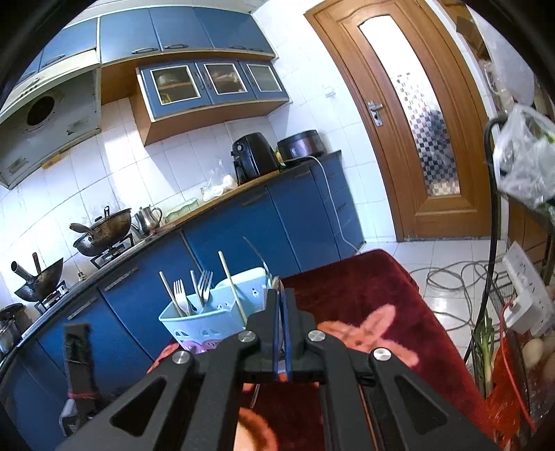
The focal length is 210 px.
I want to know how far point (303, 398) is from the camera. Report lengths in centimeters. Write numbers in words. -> Twenty-one centimetres
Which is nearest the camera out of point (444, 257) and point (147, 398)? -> Point (147, 398)
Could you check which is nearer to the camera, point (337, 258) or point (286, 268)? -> Point (286, 268)
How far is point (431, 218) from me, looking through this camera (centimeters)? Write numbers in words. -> One hundred eighteen centimetres
